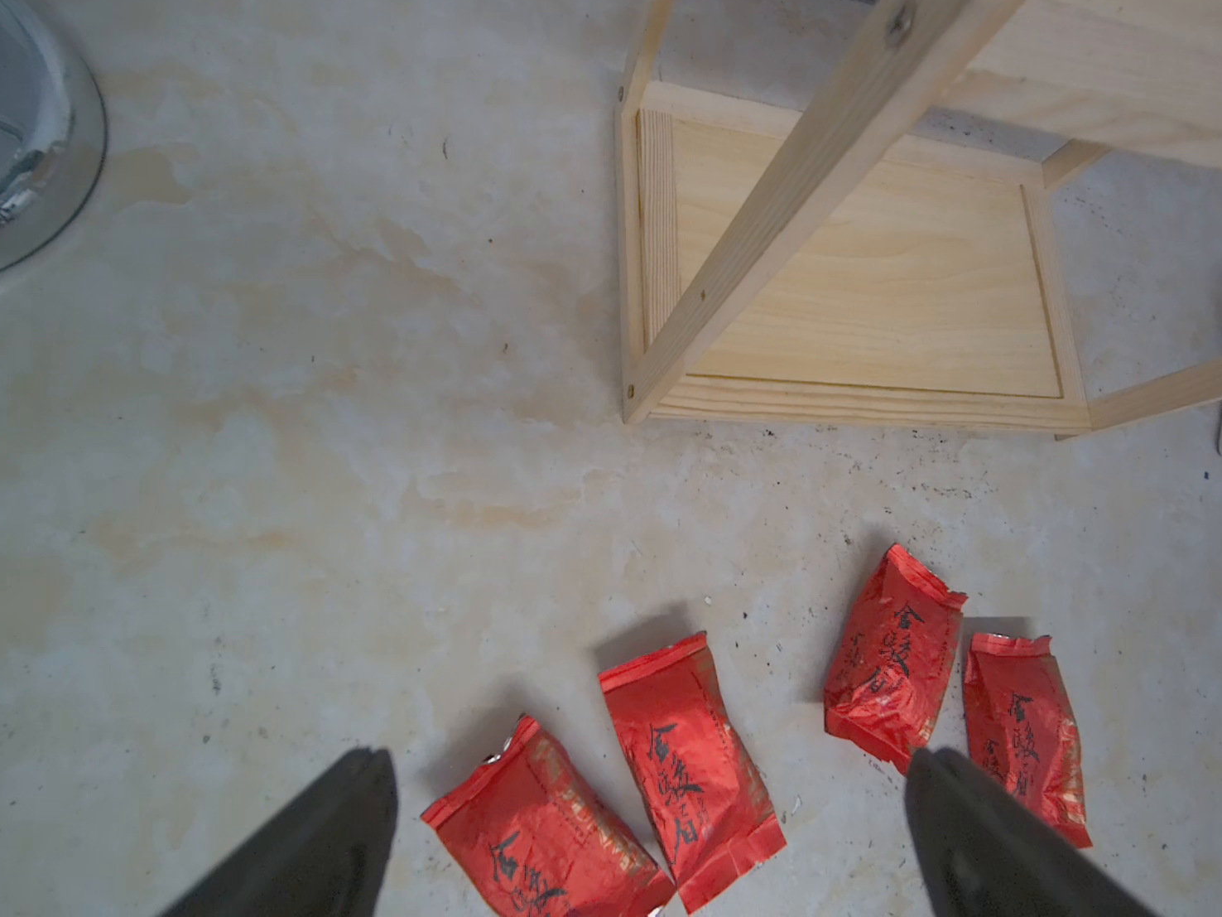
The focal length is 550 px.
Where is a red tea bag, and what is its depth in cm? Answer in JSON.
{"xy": [889, 673], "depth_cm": 27.1}
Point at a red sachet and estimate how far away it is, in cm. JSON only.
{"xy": [712, 815], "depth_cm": 24.5}
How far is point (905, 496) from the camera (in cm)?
32.9
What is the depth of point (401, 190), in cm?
28.2
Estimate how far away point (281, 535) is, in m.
0.238
